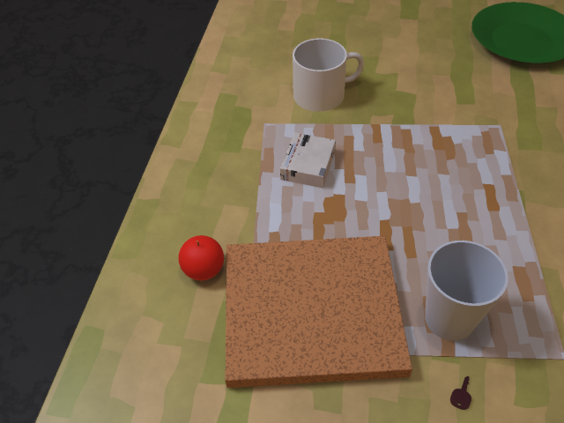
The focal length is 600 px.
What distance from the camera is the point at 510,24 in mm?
1190

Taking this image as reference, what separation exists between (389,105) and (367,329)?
18.09 inches

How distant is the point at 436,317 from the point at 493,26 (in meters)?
0.71

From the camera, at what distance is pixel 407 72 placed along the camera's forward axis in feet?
3.64

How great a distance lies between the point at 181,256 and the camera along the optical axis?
0.80 m

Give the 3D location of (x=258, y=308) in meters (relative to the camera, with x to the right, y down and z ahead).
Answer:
(-0.030, 0.126, 0.771)

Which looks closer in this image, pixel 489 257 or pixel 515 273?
pixel 489 257

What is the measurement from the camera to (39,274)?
6.064 ft

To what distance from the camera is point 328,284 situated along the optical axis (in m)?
0.79

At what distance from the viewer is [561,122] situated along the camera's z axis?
101.1 centimetres

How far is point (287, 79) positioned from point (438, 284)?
514 millimetres

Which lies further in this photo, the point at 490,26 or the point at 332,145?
the point at 490,26

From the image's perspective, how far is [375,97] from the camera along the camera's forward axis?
1067 millimetres

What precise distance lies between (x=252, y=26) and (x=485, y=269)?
72.9 centimetres

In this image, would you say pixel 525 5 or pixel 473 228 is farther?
pixel 525 5

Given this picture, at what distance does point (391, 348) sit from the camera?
0.73m

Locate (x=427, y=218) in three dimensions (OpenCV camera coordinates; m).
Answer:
(0.217, 0.010, 0.887)
